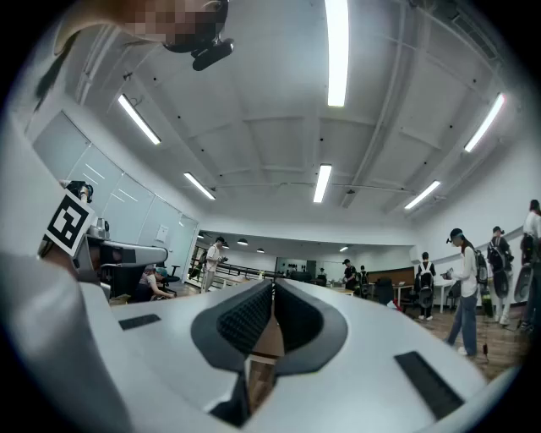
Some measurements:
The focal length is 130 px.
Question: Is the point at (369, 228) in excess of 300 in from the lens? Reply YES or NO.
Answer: NO.

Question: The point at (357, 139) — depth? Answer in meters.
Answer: Close to 2.072 m.

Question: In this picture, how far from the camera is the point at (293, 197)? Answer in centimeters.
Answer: It's roughly 451.0 cm from the lens.

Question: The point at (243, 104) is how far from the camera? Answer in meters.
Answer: Depth: 1.907 m.

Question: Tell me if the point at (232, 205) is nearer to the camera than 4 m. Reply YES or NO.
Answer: NO.

